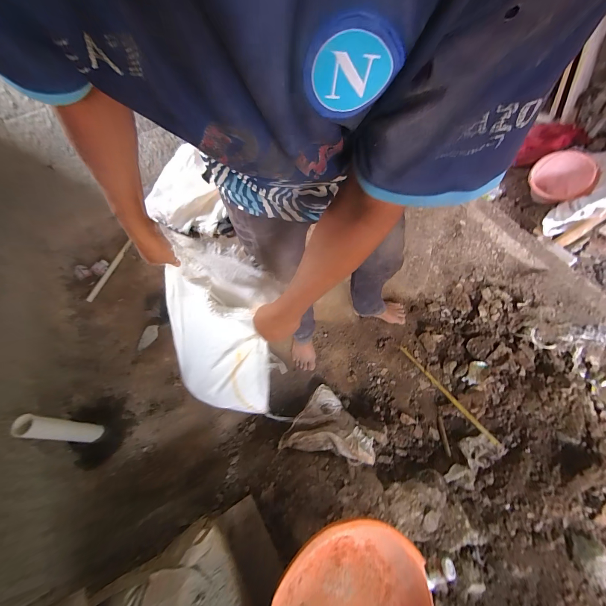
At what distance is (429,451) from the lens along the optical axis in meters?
0.913

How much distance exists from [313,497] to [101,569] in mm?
586

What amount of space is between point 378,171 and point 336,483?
0.891 metres

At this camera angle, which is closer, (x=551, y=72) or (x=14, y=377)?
(x=551, y=72)

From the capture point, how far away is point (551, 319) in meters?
1.038

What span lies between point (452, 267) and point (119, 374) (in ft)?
5.048

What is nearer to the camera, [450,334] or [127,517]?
[127,517]

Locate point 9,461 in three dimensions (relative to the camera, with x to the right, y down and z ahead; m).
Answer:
(-0.795, 0.430, 0.739)

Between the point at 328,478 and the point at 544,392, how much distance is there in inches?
29.74

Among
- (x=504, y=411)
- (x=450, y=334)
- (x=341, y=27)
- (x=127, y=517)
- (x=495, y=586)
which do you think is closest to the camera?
(x=341, y=27)

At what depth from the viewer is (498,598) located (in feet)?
2.380

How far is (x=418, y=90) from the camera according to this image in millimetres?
172

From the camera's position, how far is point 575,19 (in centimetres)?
14.0

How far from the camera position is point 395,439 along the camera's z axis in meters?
0.927

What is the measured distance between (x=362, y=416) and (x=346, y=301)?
1.627 ft

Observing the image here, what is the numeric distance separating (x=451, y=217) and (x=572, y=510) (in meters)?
1.162

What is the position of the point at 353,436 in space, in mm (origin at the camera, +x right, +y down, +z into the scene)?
(164, 438, 892)

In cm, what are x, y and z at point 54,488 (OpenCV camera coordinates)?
(-74.0, 55.4, 81.3)

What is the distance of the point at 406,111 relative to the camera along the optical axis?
18.7cm

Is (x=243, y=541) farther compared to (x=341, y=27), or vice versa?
(x=243, y=541)

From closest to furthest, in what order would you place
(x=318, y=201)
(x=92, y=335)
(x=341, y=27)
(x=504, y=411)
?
(x=341, y=27) < (x=318, y=201) < (x=504, y=411) < (x=92, y=335)

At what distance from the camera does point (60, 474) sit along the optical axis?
85.3 centimetres

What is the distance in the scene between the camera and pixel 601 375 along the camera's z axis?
917mm
